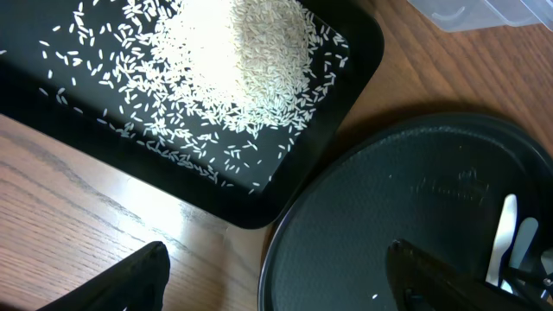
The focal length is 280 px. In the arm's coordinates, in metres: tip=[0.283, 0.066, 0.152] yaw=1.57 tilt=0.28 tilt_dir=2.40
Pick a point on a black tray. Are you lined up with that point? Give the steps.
Black tray: pixel (29, 17)
Spot straight below the gripper: (243, 149)
Offset right in the picture ≈ -0.148 m
Offset up in the picture ≈ 0.101 m
Picture right, in the arm's axes = (cos(yaw), sin(yaw)) = (cos(1.57), sin(1.57)) = (0.001, 1.000)
Picture up, in the arm's axes = (-sin(yaw), cos(yaw)) = (-1.000, 0.001)
Move = offset right × picture right + offset up × picture up = -0.148 × (0.001, 1.000) + 0.101 × (-1.000, 0.001) = (-0.101, -0.148) m
Target = tip + move = (0.283, 0.066) + (-0.101, -0.148) = (0.182, -0.082) m
Length of the move = √((-0.101)² + (-0.148)²) = 0.179 m
Lined up (within 0.02 m)? 0.179 ≥ 0.02, so no
